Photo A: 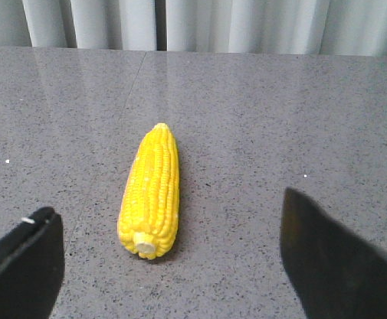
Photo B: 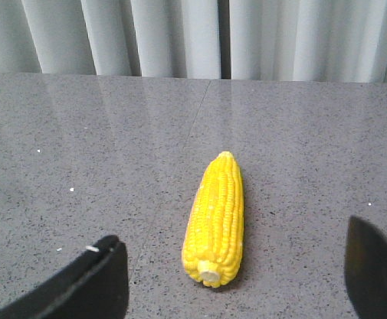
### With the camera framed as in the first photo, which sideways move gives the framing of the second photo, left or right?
left

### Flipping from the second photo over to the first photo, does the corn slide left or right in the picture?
left

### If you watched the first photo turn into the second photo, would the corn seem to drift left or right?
right

